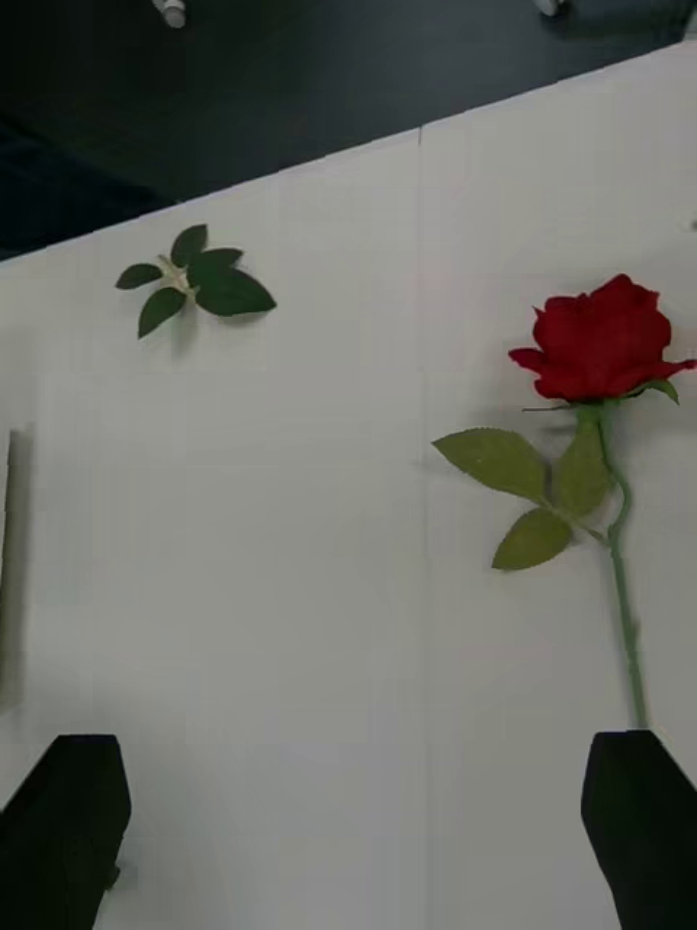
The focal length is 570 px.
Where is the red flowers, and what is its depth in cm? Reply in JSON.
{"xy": [598, 342], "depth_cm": 30.2}
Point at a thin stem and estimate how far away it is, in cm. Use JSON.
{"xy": [625, 611], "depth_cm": 33.6}
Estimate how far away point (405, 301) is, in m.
0.416
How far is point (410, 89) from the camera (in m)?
1.255
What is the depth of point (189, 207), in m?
0.520
